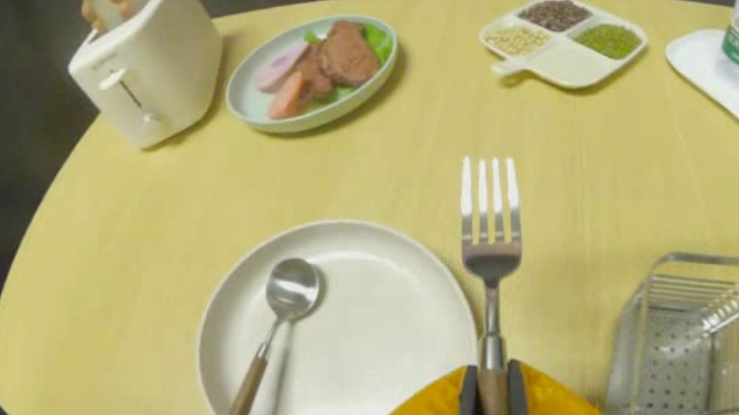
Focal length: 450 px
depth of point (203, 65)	21.6 inches.
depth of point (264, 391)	12.1 inches.
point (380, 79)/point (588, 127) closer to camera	Point (588, 127).
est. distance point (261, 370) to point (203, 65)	17.9 inches.
